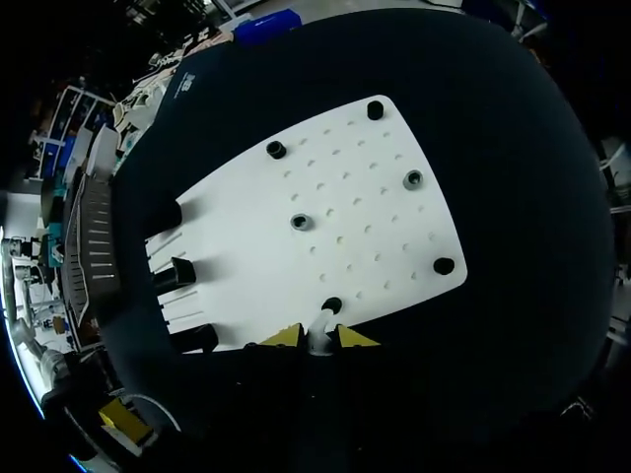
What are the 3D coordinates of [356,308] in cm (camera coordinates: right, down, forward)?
(2.5, 4.3, 13.9)

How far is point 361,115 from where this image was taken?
133 mm

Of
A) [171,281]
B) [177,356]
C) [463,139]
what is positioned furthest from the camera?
[177,356]

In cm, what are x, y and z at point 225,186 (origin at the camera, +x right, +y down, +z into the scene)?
(-8.1, -5.2, 16.0)

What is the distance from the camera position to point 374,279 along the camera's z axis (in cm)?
13.6

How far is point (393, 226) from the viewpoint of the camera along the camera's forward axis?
0.432ft

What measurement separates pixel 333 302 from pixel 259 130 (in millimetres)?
157

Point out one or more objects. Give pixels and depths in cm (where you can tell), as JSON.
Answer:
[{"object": "small white earbud", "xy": [317, 327]}, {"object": "white board", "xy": [345, 246], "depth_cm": 13.9}, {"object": "black pegs", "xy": [333, 305], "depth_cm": 13.4}]

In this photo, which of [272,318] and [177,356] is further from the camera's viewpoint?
[177,356]

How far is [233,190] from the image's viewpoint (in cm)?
15.8

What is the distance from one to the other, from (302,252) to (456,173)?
132 mm

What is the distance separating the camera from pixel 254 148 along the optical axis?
0.153 meters

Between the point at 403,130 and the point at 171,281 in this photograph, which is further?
the point at 171,281

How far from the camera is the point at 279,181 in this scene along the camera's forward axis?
0.148m

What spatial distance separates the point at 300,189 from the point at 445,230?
106mm

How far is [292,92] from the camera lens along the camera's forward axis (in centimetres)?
15.4

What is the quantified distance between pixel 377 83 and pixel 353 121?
57mm

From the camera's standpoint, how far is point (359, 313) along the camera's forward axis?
139mm
